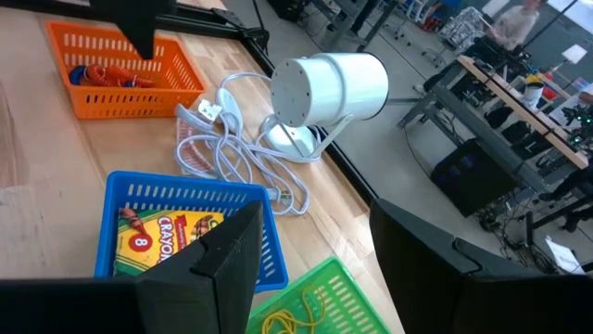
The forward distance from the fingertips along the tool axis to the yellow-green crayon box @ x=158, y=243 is 0.124m.
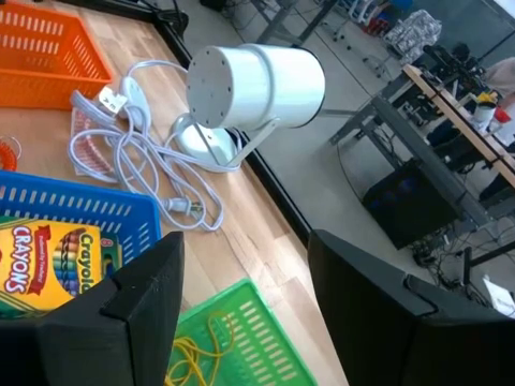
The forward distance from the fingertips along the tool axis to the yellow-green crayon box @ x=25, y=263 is 0.114m.
